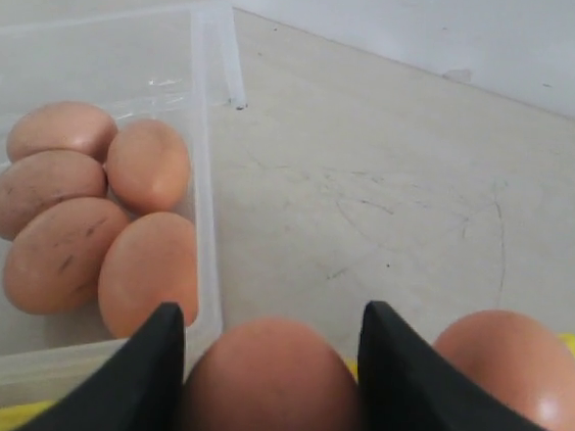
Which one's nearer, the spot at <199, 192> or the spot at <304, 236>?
the spot at <199, 192>

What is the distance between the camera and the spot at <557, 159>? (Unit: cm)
28.6cm

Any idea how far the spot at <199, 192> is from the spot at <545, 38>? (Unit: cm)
23.5cm

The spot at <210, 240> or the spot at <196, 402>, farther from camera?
the spot at <210, 240>

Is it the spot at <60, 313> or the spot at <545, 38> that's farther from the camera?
the spot at <545, 38>

